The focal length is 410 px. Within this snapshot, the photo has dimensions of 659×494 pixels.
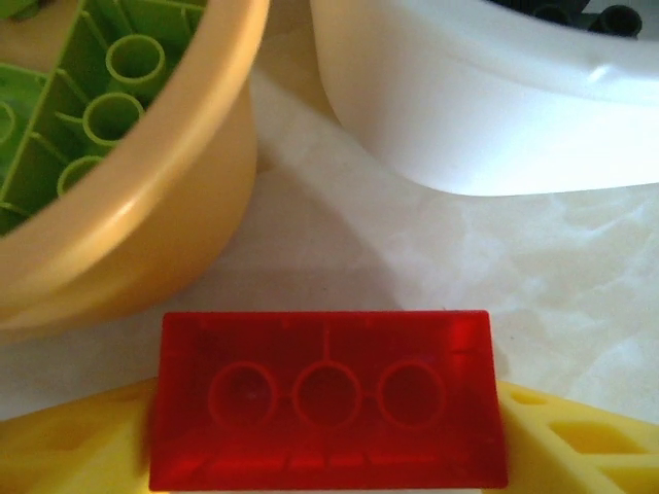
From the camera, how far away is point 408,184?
0.11m

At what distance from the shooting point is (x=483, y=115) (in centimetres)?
6.3

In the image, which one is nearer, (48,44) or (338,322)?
(338,322)

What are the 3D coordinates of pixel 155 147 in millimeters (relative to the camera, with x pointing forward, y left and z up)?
(40, 17, 10)

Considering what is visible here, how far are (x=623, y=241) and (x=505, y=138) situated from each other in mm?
64

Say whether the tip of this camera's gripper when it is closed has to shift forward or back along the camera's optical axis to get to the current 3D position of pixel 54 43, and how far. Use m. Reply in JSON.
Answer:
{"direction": "forward", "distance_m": 0.023}

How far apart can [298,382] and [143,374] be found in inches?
1.78

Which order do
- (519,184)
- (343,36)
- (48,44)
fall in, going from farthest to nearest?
1. (48,44)
2. (519,184)
3. (343,36)

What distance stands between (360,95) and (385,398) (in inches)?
2.30

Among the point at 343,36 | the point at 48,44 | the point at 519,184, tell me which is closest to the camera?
the point at 343,36

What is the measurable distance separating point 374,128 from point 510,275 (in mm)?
52

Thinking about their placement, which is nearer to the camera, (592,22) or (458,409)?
(458,409)

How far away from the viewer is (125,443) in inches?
2.67

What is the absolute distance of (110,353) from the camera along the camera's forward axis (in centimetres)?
9.9

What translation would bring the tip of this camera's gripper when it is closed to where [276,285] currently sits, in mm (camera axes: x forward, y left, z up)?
(9, 13, 25)

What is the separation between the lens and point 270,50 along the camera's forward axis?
0.400 feet

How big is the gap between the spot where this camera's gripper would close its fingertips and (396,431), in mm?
24

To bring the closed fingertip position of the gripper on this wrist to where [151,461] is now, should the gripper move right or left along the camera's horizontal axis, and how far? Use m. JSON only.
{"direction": "left", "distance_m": 0.032}

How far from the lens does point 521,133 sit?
66 millimetres

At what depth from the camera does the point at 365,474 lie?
2.82 inches

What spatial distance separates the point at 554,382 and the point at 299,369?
0.07 metres

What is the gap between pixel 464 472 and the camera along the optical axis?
0.235ft

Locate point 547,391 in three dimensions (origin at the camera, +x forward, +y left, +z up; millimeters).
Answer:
(97, -54, -34)

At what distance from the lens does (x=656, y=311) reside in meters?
0.10

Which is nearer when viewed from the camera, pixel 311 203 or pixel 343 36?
pixel 343 36

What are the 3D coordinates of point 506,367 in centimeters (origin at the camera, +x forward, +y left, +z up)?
(9.8, -4.5, -2.9)
